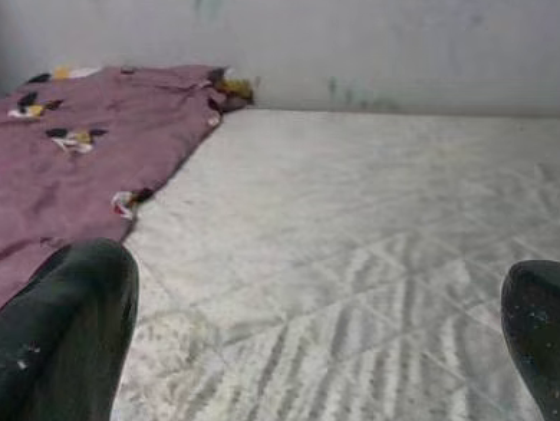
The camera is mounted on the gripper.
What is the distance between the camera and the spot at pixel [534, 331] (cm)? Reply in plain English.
The spot at pixel [534, 331] is at a depth of 9.3 centimetres.
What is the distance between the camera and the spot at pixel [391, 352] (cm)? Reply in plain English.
The spot at pixel [391, 352] is at a depth of 65.1 centimetres.
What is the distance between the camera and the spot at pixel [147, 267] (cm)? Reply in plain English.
The spot at pixel [147, 267] is at a depth of 84.2 centimetres.
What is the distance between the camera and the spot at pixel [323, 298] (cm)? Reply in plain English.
The spot at pixel [323, 298] is at a depth of 75.1 centimetres.
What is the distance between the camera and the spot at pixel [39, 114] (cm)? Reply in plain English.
The spot at pixel [39, 114] is at a depth of 137.6 centimetres.
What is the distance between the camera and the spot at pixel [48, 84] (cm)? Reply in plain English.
The spot at pixel [48, 84] is at a depth of 149.5 centimetres.
